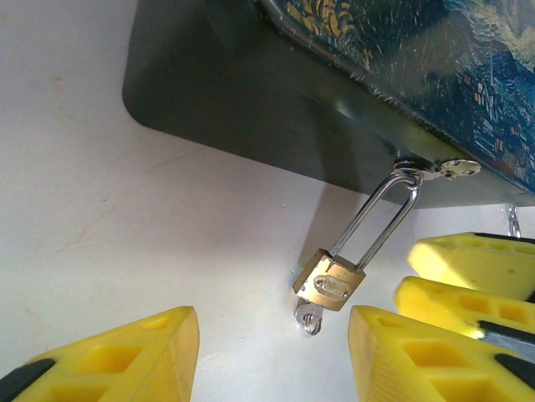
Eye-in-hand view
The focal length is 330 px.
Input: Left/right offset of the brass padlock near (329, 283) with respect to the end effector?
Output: Estimate: 2.9 centimeters to the right.
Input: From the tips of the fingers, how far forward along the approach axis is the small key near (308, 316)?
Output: About 6.6 centimeters.
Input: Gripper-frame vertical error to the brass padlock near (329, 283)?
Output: You'd move 3.7 centimeters down.
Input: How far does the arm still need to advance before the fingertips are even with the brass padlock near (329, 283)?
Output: That'd be 6.2 centimeters.
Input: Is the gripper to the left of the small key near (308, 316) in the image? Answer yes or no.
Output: yes
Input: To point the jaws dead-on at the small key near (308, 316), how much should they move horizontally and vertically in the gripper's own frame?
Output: It's 2.0 centimeters to the right and 6.4 centimeters down.
